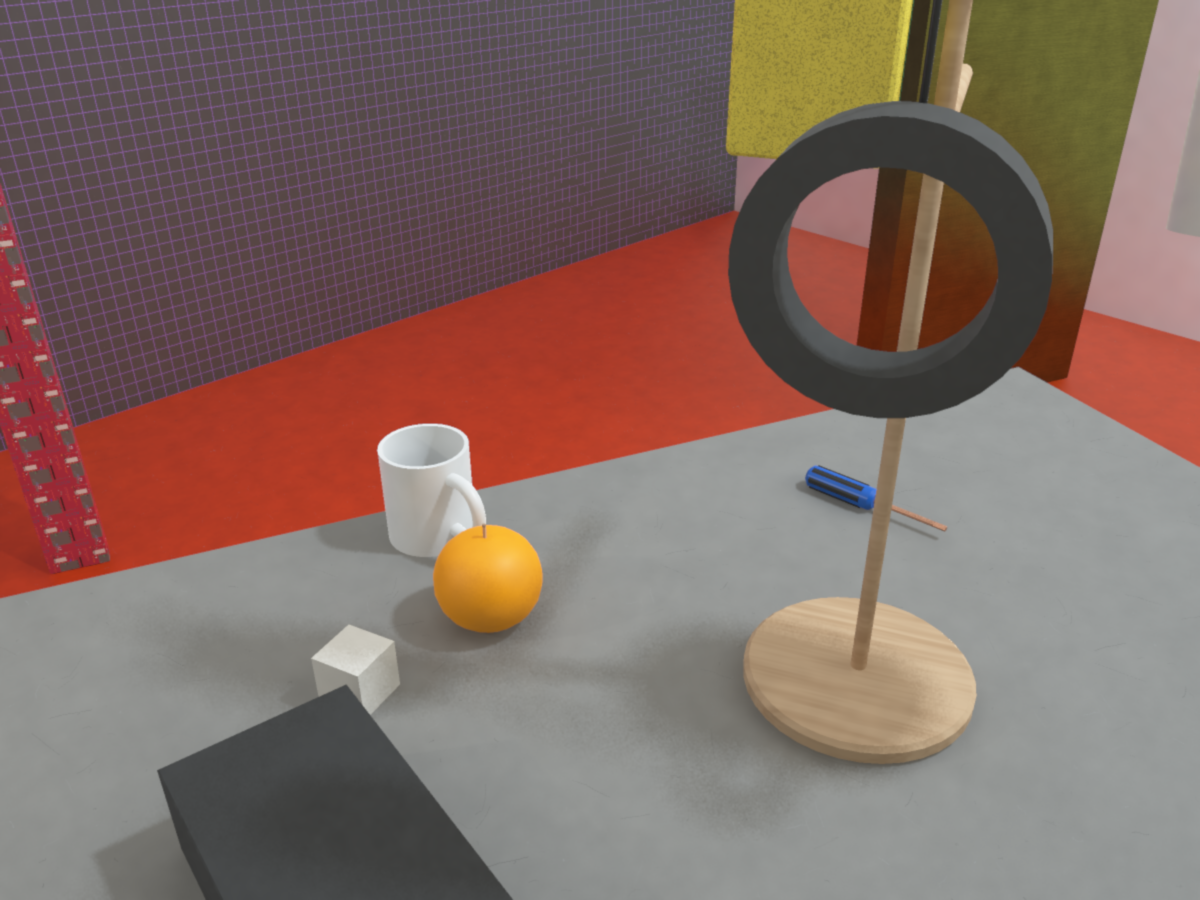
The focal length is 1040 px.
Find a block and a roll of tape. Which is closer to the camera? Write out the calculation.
Block: at (358, 666), depth ~ 63.0 cm
Roll of tape: at (883, 374), depth ~ 38.0 cm
Comparison: 38.0 < 63.0
Closer: roll of tape
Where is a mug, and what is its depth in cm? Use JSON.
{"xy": [427, 491], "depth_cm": 75.8}
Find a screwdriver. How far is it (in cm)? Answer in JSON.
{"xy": [853, 492], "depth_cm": 83.3}
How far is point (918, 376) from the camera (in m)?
0.372
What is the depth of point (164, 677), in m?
0.675
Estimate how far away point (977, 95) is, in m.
2.540
